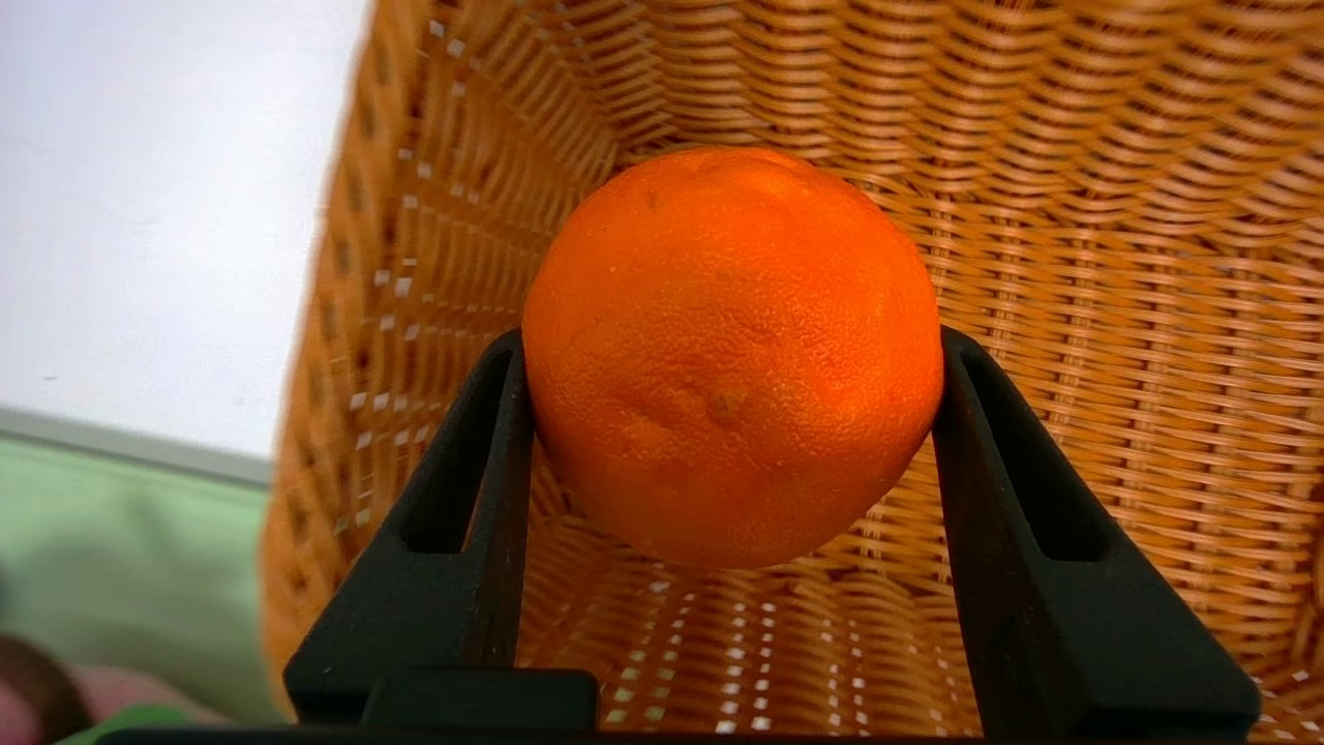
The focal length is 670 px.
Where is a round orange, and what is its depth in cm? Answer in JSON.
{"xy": [732, 348], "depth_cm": 9.1}
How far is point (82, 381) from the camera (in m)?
0.226
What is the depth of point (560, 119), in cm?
18.1
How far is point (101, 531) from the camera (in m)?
0.222
